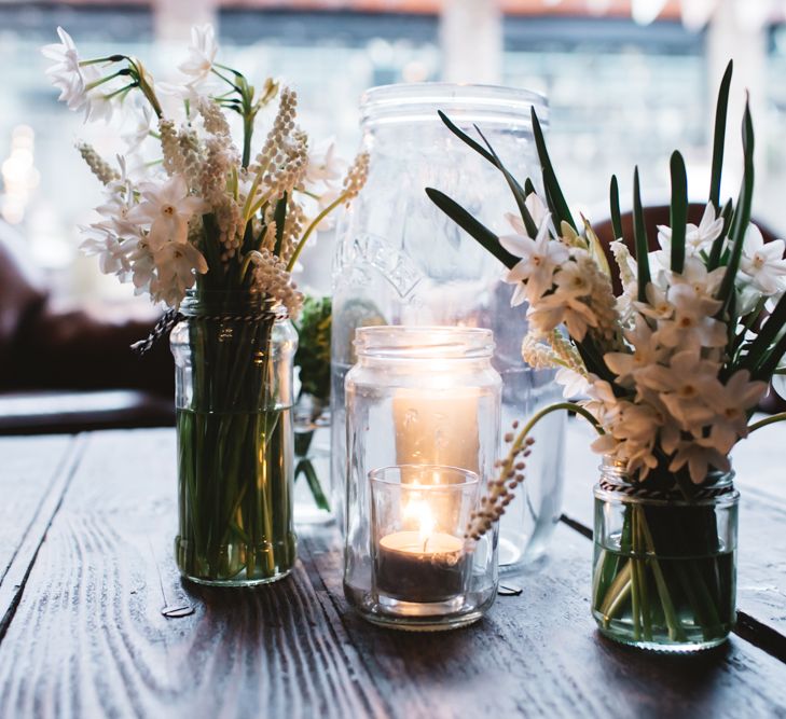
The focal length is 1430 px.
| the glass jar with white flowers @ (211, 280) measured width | 0.138 metres |
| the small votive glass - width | 0.051 metres |
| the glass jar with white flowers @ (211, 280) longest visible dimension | 0.292 metres |
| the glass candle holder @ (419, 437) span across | 0.076 metres |
